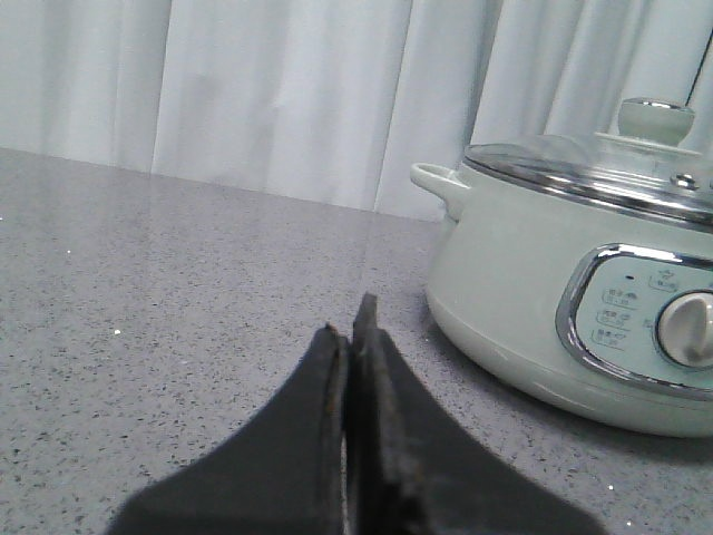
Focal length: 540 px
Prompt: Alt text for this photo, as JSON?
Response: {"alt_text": "A pale green electric cooking pot with a lid on a speckled gray countertop, with a dark gripper in the foreground"}

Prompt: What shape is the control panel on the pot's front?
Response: A rounded oval

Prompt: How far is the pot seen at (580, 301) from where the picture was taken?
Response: Approx. 29.4 cm

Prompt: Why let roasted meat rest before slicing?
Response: Resting helps the meat keep its juices when it's cut.

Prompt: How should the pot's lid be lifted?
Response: Grip the knob on top and lift it straight up, taking care in case it's hot.

